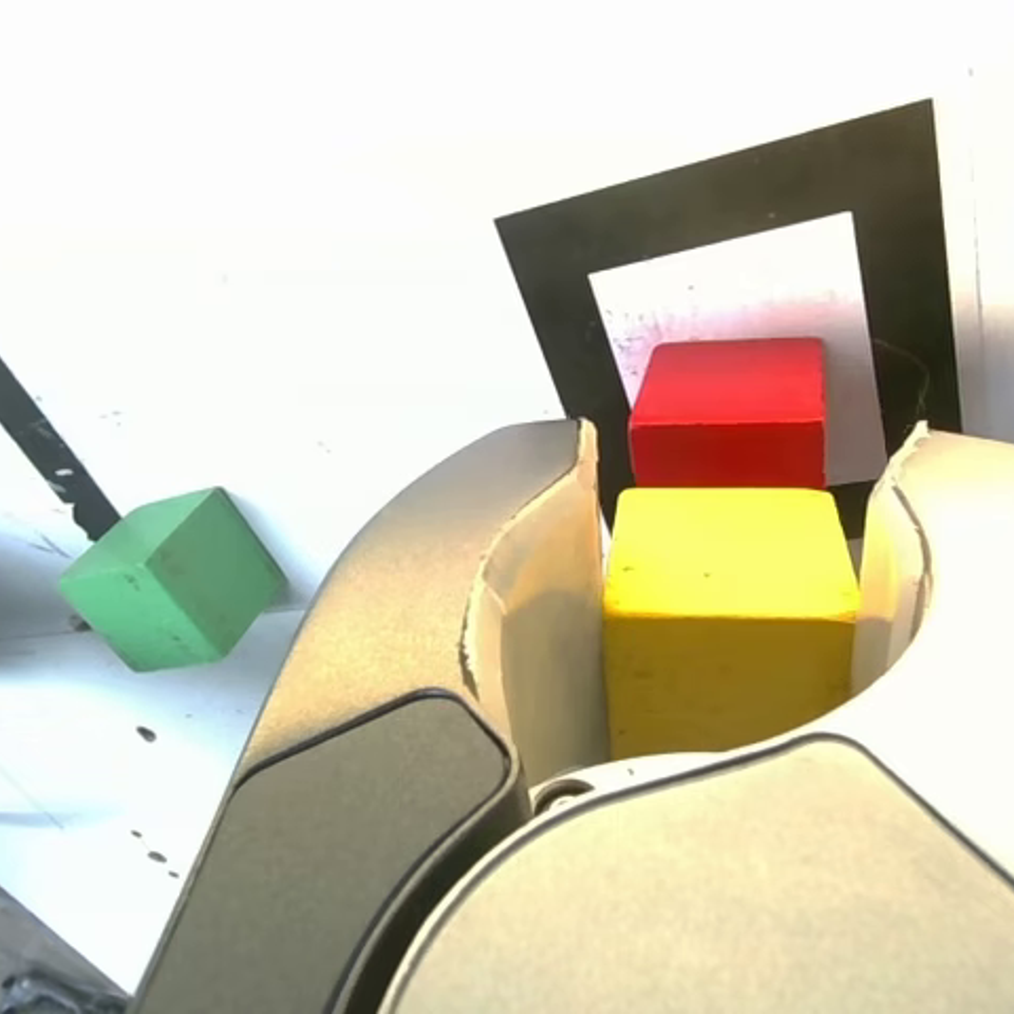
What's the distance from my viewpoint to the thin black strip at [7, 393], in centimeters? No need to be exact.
That's 26 centimeters.
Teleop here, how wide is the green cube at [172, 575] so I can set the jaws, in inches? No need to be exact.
Somewhere near 2 inches.
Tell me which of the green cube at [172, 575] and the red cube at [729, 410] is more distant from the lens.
Looks like the green cube.
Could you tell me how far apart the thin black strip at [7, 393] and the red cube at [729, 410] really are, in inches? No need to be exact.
Straight line: 9 inches.
